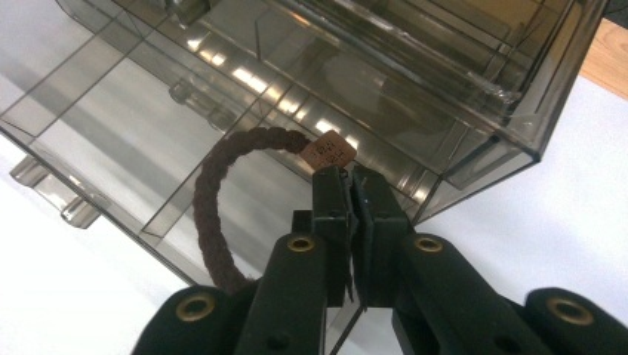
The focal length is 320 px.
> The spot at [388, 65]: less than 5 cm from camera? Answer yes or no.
no
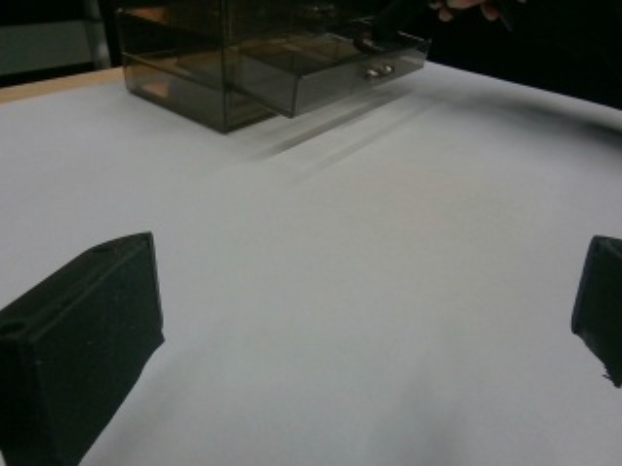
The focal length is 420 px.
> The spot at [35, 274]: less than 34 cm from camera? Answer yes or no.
yes
